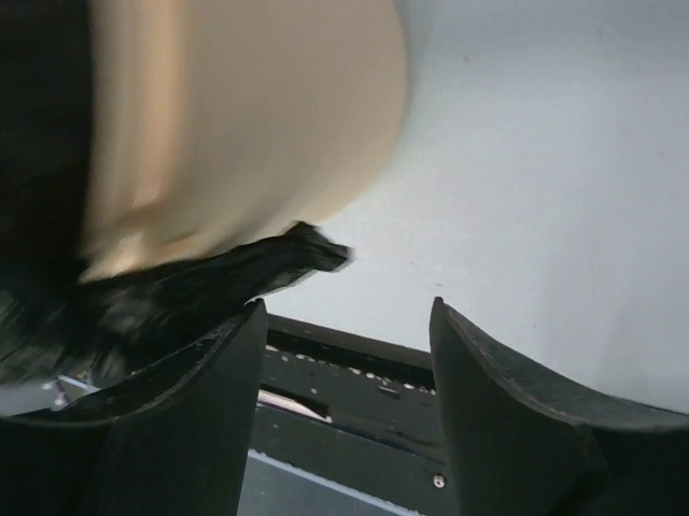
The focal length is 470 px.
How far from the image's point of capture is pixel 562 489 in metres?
0.058

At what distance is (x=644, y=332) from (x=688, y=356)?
0.090 ft

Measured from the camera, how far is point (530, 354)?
1.059 feet

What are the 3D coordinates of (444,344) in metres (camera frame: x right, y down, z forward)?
(0.027, 0.024, 0.127)

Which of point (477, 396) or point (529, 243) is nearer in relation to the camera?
point (477, 396)

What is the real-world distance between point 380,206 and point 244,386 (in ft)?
0.800

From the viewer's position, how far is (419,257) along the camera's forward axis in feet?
1.121

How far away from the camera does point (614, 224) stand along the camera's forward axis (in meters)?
0.280

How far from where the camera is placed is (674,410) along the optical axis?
11.40 inches

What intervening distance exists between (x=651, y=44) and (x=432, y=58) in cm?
12.4

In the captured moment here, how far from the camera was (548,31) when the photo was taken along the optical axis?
27.1 centimetres

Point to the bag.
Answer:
[248,270]

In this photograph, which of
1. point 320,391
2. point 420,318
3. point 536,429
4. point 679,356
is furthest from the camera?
point 320,391

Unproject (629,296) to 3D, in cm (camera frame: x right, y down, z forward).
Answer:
(17.8, 2.4, 28.6)

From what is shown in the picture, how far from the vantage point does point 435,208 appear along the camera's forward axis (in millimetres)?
327

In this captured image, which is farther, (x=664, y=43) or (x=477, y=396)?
(x=664, y=43)

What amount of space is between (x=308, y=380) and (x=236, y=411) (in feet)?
1.023

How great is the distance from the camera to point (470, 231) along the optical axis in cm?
32.0
